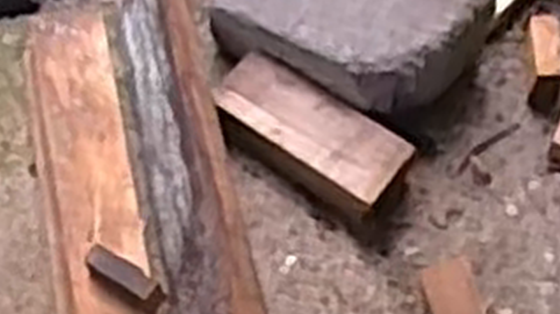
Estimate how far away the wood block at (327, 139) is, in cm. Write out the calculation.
Endpoints: (226, 74), (389, 191)
Physical size ≈ 15.8 cm
Size in the image = √((389 - 226)² + (191 - 74)²) = 201 px
Focal length ≈ 1260 px
Distance from the camera = focal length × physical size / size in the image = 1260 × 15.8 / 201 = 99.0 cm
